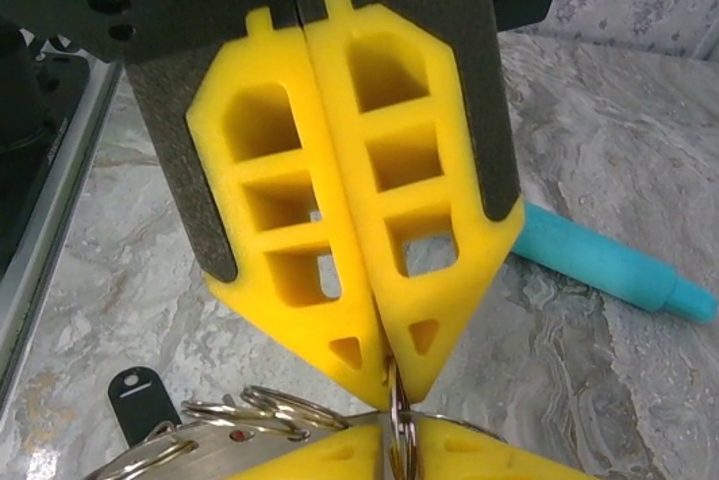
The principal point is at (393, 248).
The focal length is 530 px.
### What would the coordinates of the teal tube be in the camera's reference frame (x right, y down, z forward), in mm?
(132, 9, 325)

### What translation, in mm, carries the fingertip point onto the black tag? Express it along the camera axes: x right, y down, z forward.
(-115, 31, 139)

